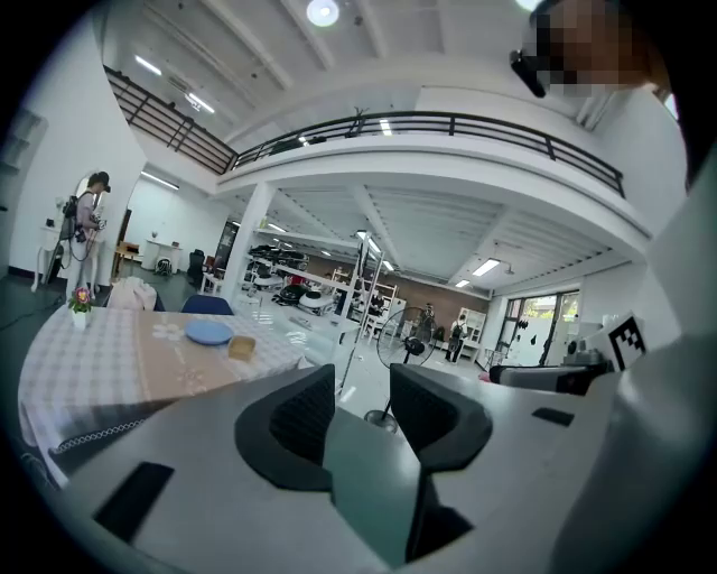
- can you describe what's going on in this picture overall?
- it's a fisheye view from a gripper with dark jaws, looking across a big white room with a railed upper level. a table with a checkered cloth is on the left, holding a blue plate and a small vase of flowers, and a standing fan is near the middle. a few people are around the room, including one on the left wearing a cap and a backpack.
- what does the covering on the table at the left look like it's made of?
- some kind of fabric
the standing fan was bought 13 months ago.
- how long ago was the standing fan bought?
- 13 months ago
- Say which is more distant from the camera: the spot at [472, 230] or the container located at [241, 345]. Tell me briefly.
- My answer is the spot at [472, 230].
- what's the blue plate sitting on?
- a table covered with a cloth
